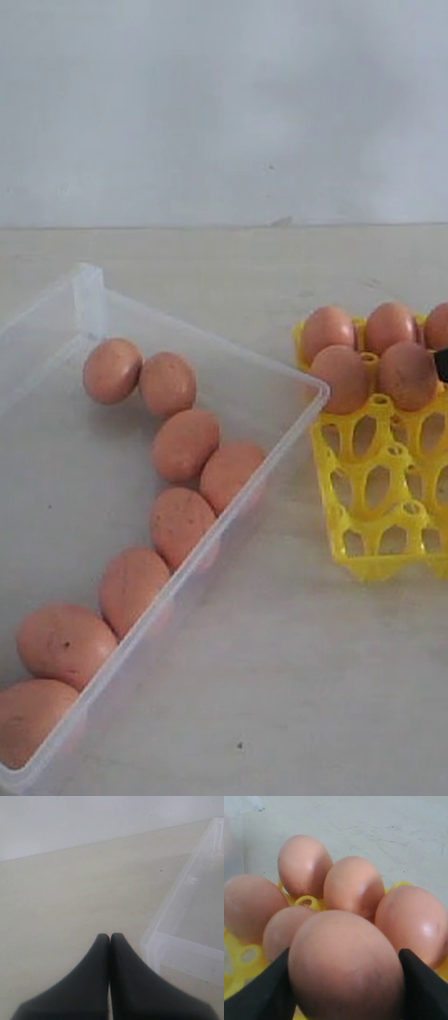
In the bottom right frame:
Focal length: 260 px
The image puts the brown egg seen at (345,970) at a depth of 3.2 inches.
